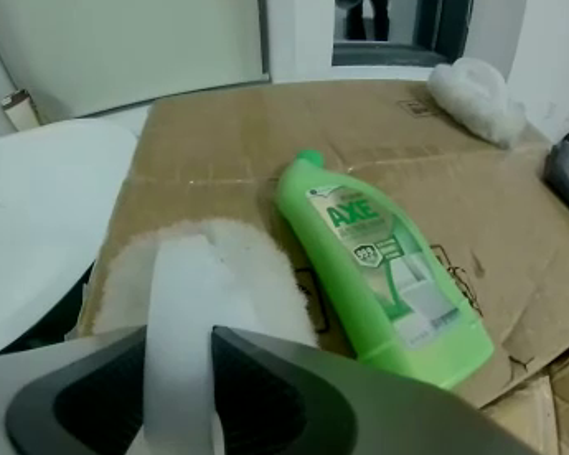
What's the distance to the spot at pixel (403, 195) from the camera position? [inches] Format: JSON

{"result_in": 10.5}

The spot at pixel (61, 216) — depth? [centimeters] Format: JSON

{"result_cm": 50.8}

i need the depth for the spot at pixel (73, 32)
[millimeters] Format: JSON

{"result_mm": 378}

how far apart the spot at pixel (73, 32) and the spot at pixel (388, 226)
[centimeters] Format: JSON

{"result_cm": 81.3}

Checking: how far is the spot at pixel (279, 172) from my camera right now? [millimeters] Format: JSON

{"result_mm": 277}

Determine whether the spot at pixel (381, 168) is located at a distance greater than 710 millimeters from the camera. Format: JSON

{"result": false}

